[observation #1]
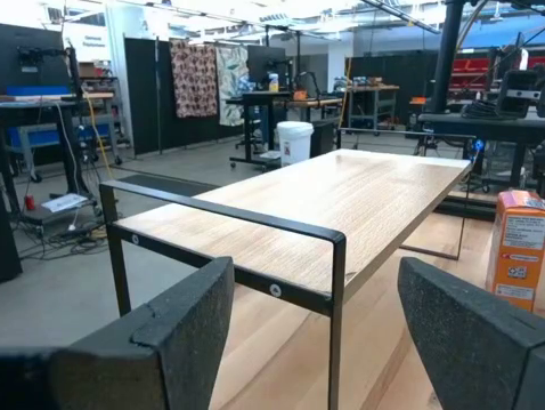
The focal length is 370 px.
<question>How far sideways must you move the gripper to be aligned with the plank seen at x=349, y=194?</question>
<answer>2.1 in to the right</answer>
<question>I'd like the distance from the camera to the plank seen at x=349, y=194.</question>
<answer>14.1 in</answer>
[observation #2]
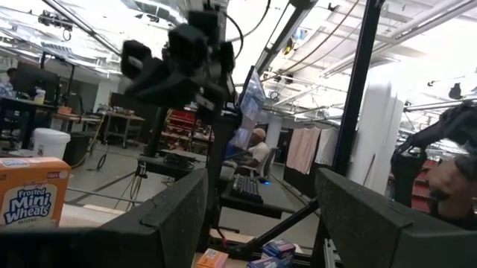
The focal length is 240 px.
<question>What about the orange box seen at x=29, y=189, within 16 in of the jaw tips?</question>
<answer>yes</answer>
